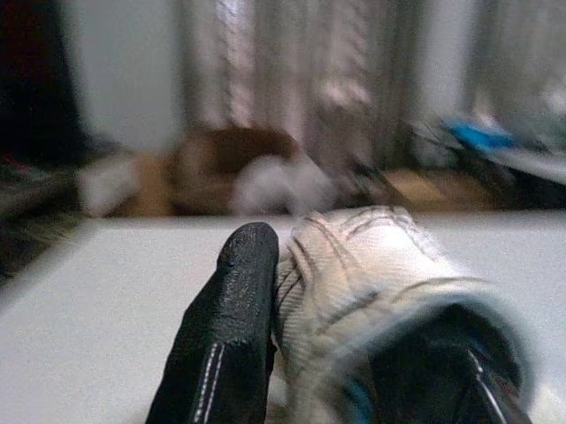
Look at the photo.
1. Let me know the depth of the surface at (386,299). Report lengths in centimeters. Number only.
6.7
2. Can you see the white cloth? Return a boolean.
True
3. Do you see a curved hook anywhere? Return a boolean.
False
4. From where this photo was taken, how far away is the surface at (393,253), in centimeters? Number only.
7.7
